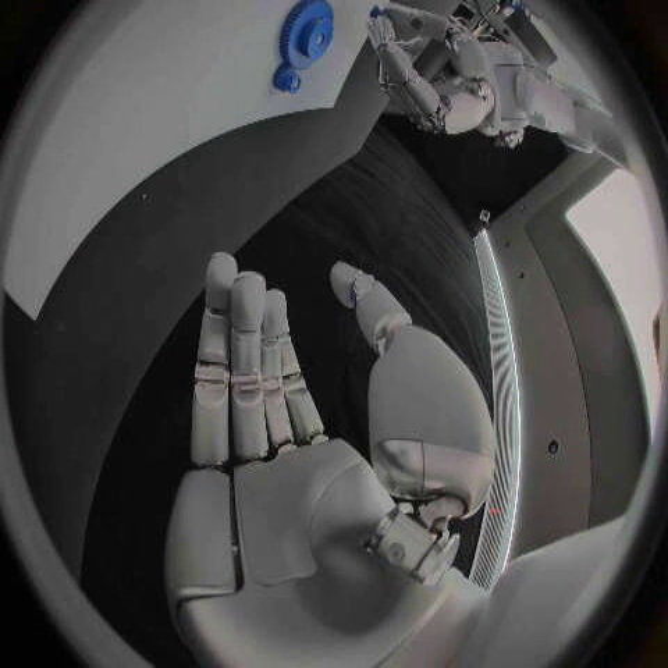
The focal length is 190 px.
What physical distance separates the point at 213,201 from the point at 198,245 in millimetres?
45

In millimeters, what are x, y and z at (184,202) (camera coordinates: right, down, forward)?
(-122, -88, 114)

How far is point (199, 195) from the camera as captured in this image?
126 mm

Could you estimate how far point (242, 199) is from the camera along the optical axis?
0.20 metres

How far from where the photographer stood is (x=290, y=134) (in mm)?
188

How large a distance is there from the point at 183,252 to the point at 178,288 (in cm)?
4.2

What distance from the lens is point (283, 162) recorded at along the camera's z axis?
0.22 m

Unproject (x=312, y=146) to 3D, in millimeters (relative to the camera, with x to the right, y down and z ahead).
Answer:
(-30, -261, 265)

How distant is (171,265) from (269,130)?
0.501 feet

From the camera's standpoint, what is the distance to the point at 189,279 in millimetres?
188

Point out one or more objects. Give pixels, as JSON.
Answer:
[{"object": "gear", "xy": [306, 27]}]

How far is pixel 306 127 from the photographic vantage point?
205 mm

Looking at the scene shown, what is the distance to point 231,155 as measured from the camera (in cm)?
13.1

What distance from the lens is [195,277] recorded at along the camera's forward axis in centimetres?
19.9

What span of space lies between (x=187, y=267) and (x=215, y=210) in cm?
6.1
